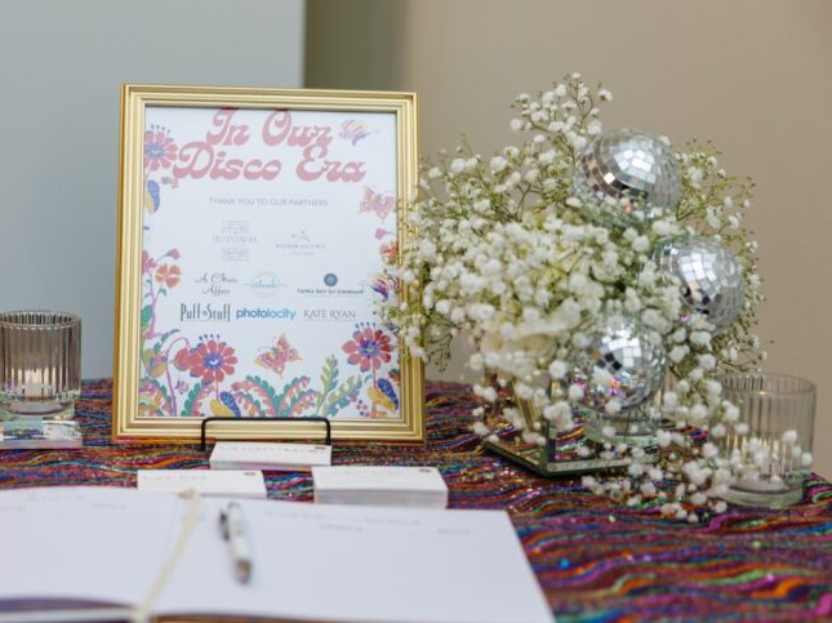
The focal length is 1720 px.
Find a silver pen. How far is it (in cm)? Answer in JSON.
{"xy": [236, 541], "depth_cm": 104.0}
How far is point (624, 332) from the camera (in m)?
1.167
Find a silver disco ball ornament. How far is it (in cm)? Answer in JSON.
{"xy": [627, 176], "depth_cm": 120.7}
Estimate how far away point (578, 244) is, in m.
1.166
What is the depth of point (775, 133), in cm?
142.1
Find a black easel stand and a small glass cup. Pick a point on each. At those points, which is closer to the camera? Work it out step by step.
Black easel stand: at (257, 419), depth ≈ 128.1 cm
Small glass cup: at (770, 437), depth ≈ 116.3 cm
Compare the depths: 116.3 < 128.1
Closer to the camera: small glass cup
